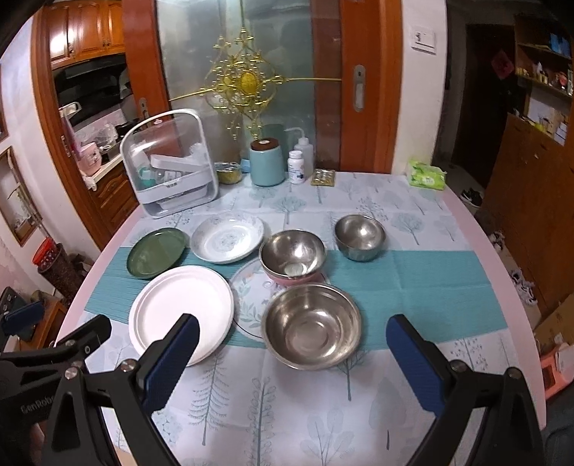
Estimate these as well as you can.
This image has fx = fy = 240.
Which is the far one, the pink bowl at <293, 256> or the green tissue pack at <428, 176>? the green tissue pack
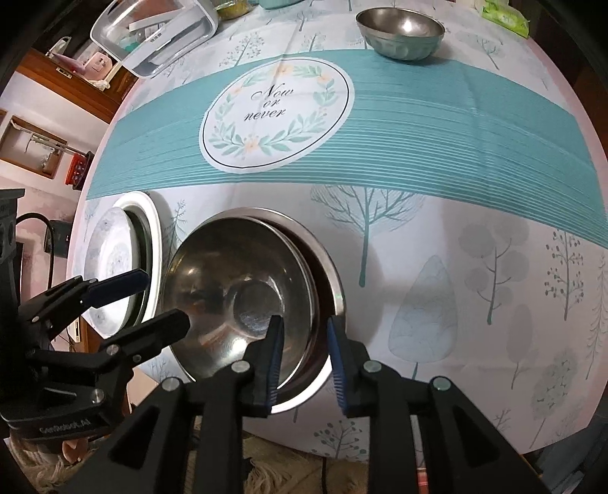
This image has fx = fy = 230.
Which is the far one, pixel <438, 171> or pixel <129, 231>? pixel <129, 231>
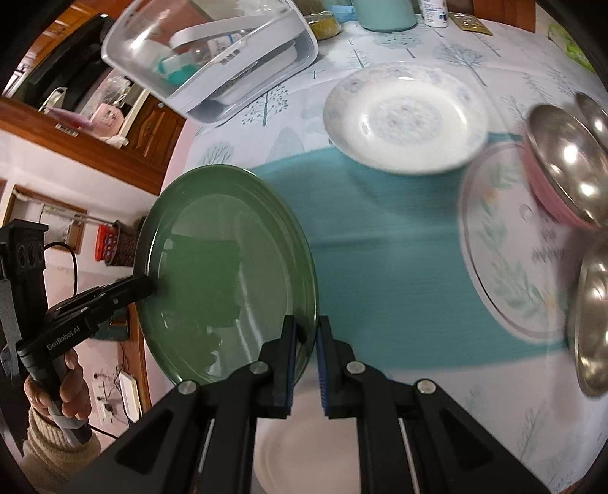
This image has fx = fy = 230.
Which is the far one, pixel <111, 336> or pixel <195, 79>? pixel <111, 336>
